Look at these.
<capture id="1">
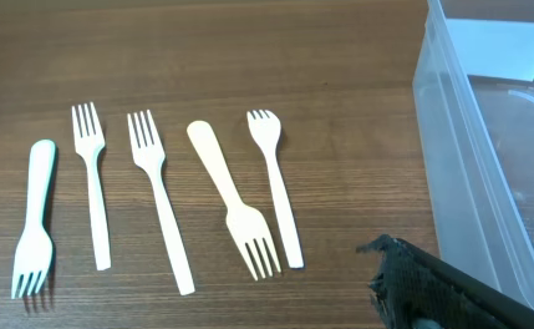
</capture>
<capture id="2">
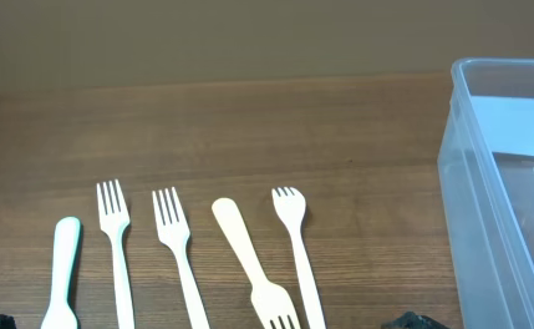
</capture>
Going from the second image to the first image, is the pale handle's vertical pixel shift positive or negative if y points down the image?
negative
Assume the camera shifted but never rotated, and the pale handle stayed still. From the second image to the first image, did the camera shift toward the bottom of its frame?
yes
